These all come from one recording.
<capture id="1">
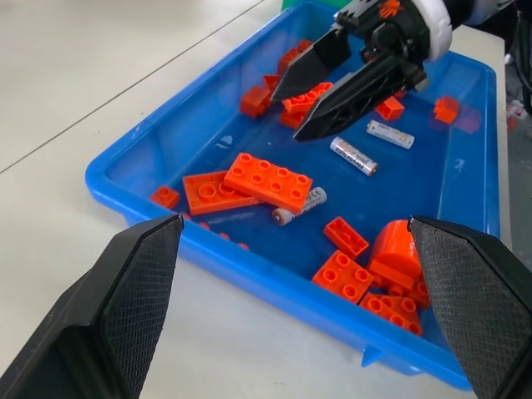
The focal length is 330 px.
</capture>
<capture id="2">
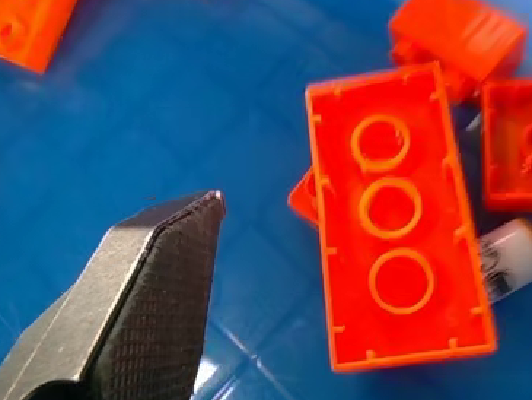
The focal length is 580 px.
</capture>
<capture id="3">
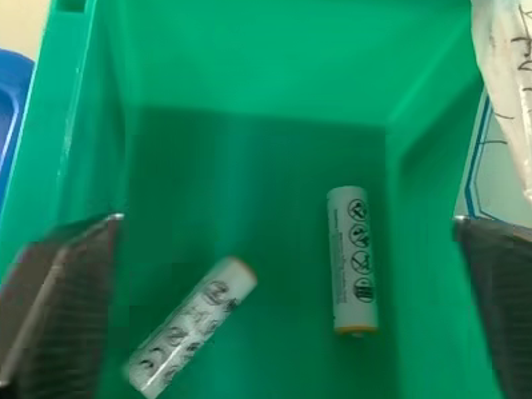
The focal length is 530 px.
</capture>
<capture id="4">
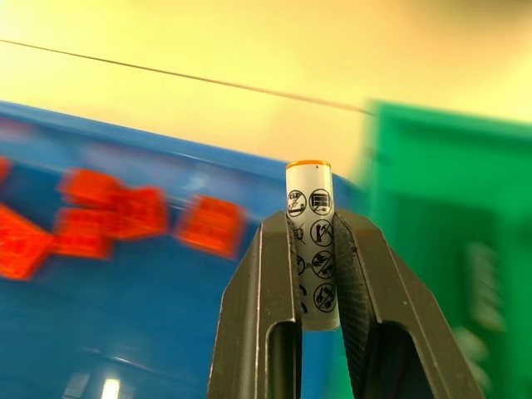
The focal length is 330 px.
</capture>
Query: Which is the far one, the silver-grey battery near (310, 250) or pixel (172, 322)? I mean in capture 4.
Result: pixel (172, 322)
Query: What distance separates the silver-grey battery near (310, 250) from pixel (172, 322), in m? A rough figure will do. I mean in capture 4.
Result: 0.14 meters
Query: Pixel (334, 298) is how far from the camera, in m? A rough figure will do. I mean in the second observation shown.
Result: 0.12 meters
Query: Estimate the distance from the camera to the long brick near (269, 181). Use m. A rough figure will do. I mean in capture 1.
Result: 0.23 meters
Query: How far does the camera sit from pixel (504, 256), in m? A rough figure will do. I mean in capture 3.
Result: 0.09 meters
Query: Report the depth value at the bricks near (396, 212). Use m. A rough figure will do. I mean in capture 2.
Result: 0.13 meters
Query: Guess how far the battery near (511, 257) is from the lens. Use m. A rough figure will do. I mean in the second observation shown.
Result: 0.13 meters
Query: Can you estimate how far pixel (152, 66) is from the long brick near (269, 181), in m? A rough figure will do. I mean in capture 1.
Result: 0.20 meters
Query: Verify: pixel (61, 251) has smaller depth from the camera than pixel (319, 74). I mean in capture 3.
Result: yes
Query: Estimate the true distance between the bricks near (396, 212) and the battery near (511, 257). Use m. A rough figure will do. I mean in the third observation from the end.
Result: 0.03 meters
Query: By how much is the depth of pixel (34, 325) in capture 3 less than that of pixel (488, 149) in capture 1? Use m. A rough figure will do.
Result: 0.20 meters
